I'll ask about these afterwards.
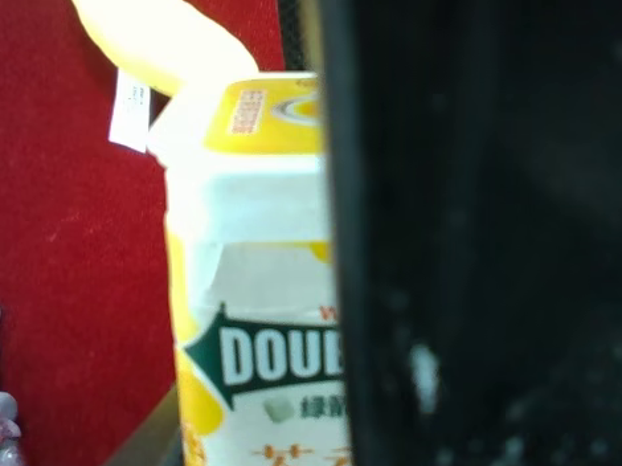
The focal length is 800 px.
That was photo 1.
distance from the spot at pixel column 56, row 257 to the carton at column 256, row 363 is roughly 38cm
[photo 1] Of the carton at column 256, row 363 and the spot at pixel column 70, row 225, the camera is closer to the carton at column 256, row 363.
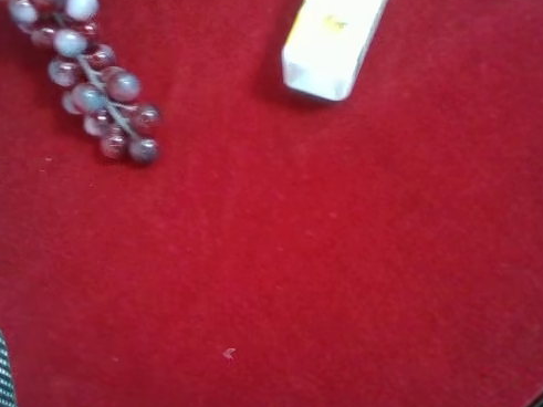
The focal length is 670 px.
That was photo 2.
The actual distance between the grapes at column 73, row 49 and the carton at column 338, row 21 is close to 16cm.
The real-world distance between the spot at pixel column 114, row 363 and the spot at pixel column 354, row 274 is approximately 15cm.
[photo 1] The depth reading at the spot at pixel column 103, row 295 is 42cm.
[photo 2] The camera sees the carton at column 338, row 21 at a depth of 39cm.
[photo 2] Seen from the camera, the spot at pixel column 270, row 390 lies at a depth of 38cm.
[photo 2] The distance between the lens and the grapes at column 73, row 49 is 40cm.
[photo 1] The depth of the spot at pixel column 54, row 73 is 45cm.
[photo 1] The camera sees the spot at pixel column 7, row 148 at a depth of 46cm.
